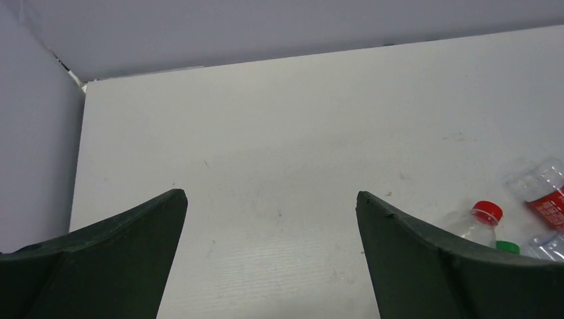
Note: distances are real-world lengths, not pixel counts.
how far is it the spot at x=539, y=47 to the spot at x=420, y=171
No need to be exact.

0.37 meters.

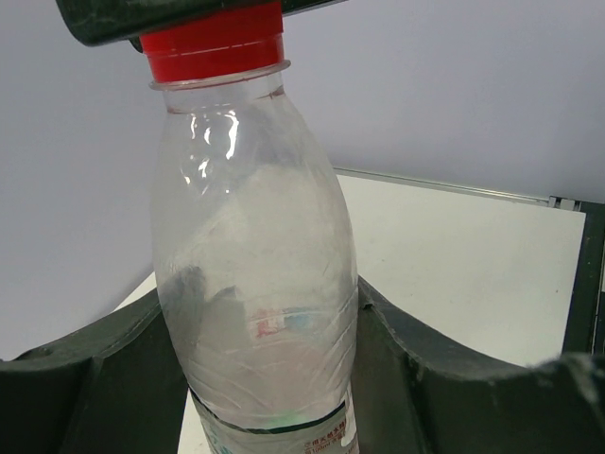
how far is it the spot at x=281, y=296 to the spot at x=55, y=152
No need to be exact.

0.66 meters.

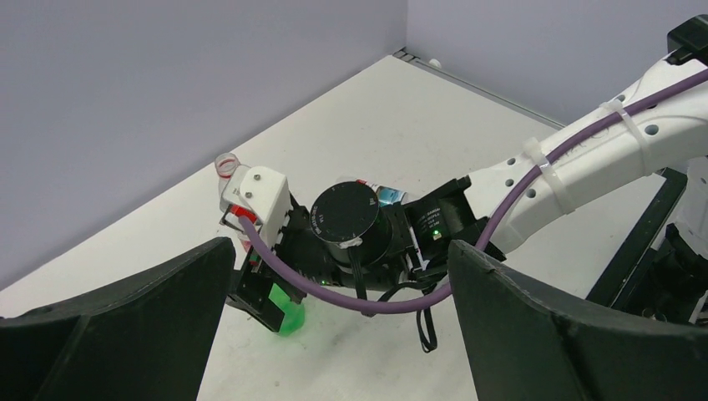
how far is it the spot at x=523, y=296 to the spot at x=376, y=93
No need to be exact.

0.86 meters.

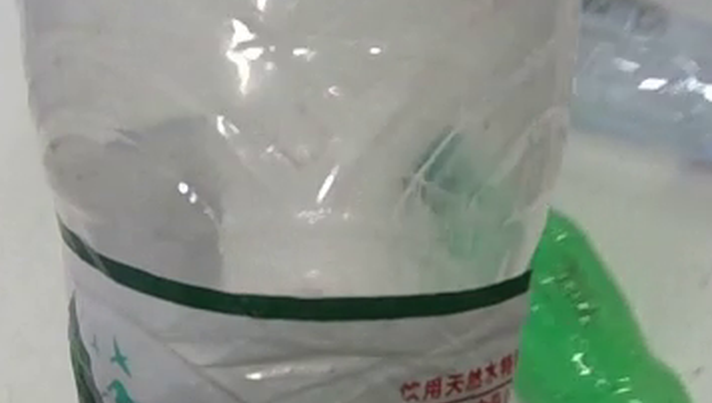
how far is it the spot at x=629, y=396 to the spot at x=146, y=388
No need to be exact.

0.29 meters.

